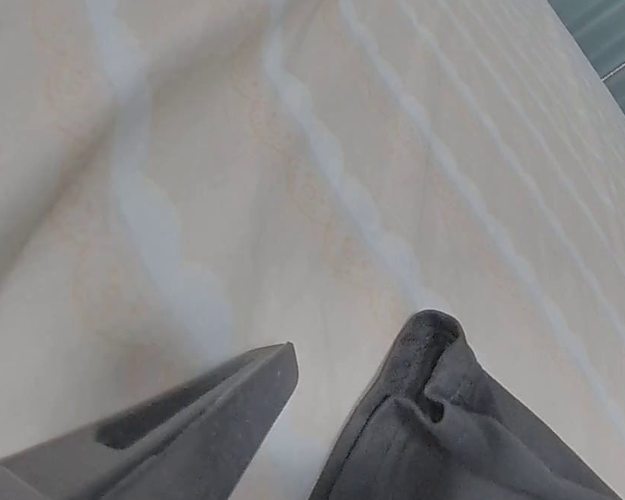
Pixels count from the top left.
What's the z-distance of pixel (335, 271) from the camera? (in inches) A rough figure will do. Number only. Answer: 6
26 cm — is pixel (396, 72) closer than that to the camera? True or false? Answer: True.
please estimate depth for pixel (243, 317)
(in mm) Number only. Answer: 120
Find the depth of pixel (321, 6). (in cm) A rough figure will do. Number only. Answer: 19
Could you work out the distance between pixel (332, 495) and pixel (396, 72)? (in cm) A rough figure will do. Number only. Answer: 20
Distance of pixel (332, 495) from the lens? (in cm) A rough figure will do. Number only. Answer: 11
